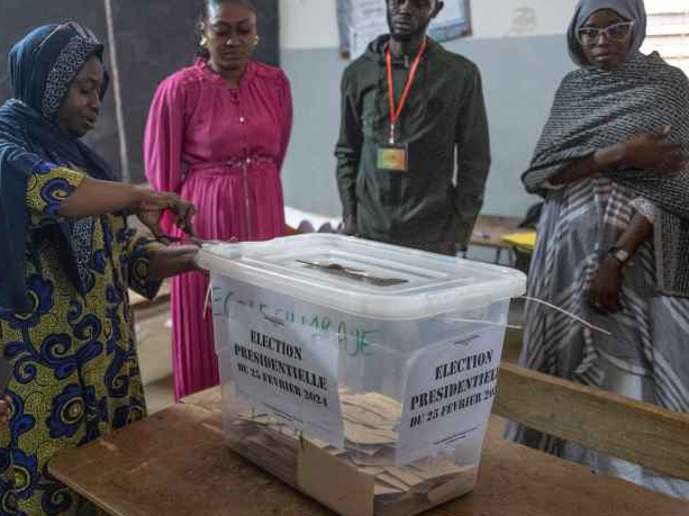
Is it the case that the id badge on lanyard located at (395, 147) is closer to the camera than the spot at (438, 317)? Write 1 for yes and 0 for no.
0
Guess how far the eyeglasses is from the lens. Answer in metres.
2.4 metres
Is it the case that the red lanyard located at (406, 87) lies farther from the camera than the patterned blue and yellow dress located at (68, 403)? Write 1 for yes and 0 for no.
1
Quick one: depth of the woman in blue headscarf located at (56, 306) in metres?
1.9 metres
